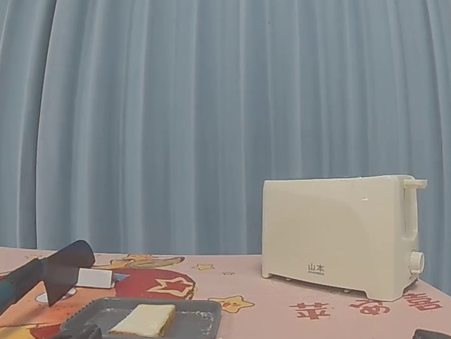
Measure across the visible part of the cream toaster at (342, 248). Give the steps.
Real size ≈ 15.0 cm
Opposite edges: (341, 288), (344, 178)
Apparent size = √((344 − 341)² + (288 − 178)²) = 110 px
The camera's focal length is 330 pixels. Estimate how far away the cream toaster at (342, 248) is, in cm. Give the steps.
Distance from the camera = focal length × real size / apparent size = 330 × 15.0 / 110 = 45.0 cm
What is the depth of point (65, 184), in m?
1.208
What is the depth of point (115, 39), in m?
1.231
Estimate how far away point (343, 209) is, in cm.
43.4
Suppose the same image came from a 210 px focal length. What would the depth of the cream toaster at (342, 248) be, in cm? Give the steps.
Distance from the camera = focal length × real size / apparent size = 210 × 15.0 / 110 = 28.6 cm
